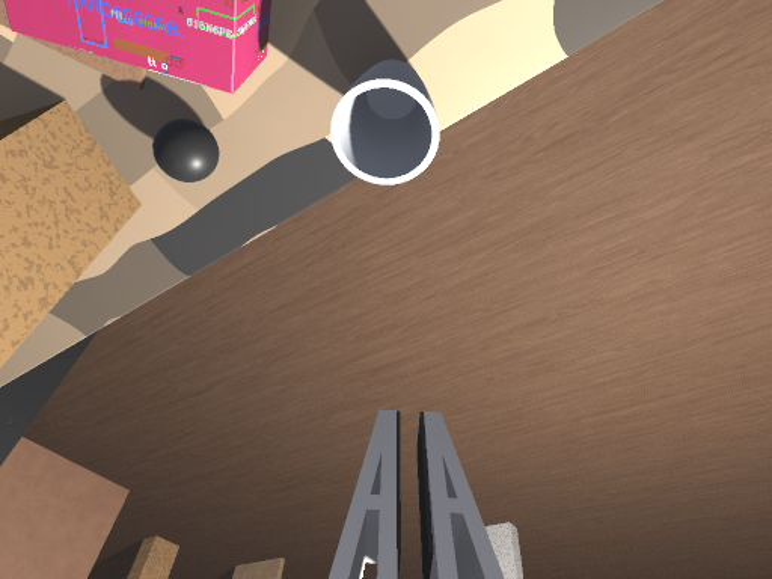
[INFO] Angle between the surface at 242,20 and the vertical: 1°
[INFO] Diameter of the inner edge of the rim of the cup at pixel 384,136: 4.8 cm
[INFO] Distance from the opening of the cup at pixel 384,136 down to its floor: 6.1 cm
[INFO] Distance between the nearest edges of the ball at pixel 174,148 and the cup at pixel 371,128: 9.2 cm
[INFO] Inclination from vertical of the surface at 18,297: 0°
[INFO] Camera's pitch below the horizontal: 48°
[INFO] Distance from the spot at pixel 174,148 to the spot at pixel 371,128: 12.0 cm
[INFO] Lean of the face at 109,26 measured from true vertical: 90°
